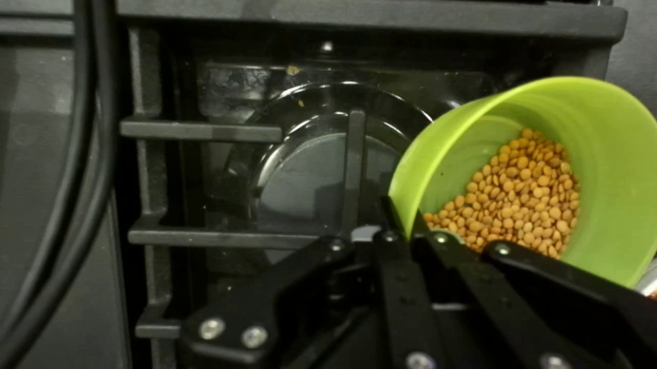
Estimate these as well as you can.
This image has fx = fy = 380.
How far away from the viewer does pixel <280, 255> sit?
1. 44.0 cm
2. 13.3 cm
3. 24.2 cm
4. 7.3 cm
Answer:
3
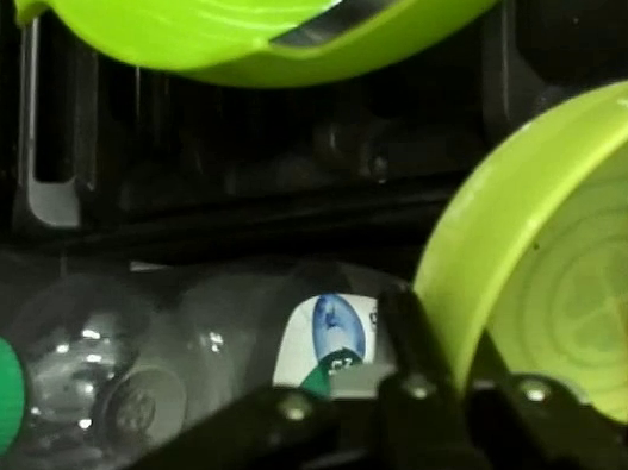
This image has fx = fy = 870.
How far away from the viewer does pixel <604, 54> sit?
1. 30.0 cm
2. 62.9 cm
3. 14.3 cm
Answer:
1
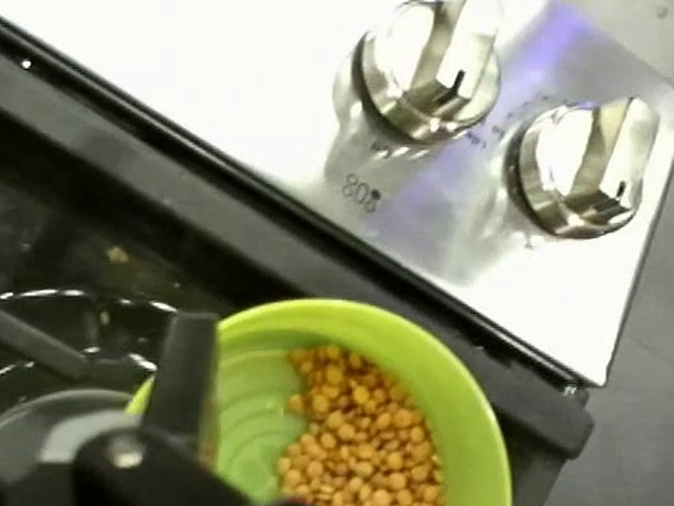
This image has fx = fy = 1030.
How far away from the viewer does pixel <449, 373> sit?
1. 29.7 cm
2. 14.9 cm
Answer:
1
